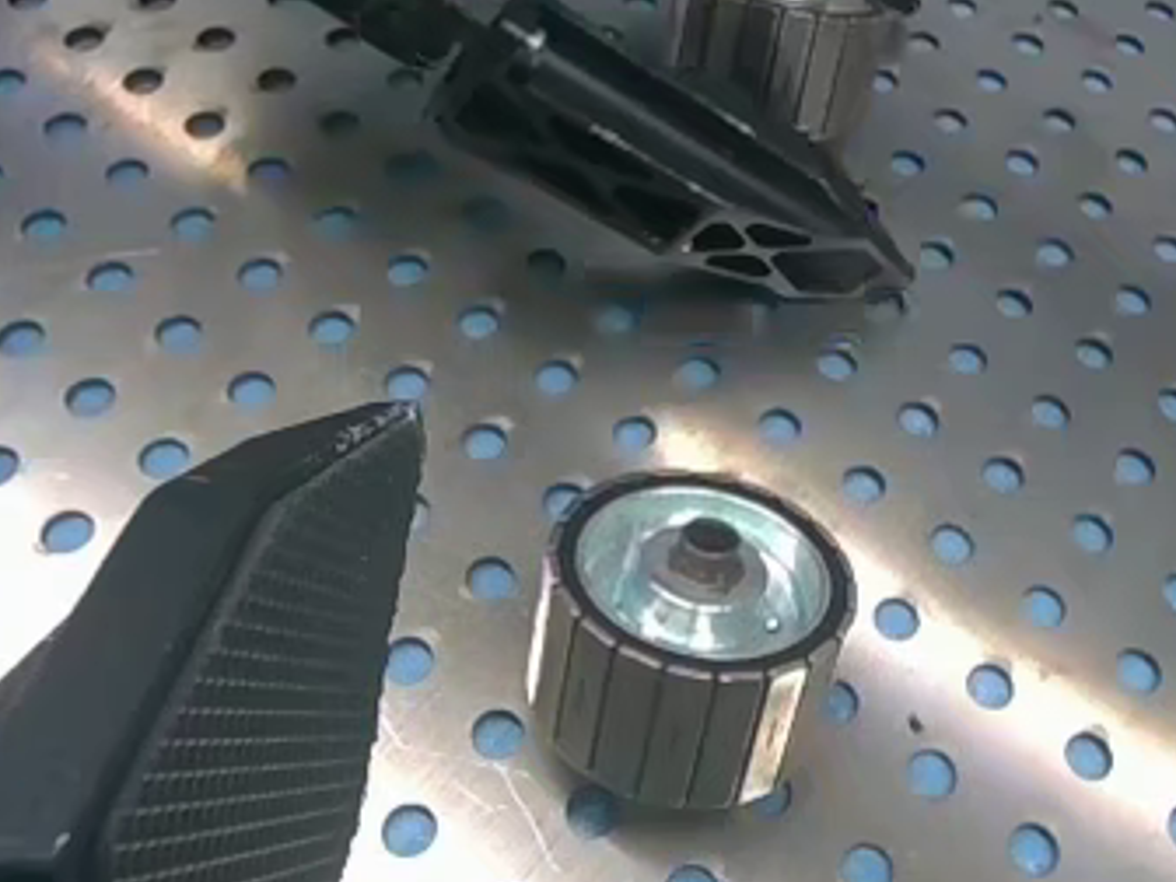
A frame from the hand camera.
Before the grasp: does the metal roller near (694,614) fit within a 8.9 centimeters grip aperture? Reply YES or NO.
YES
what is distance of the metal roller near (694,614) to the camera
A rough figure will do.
0.16 meters
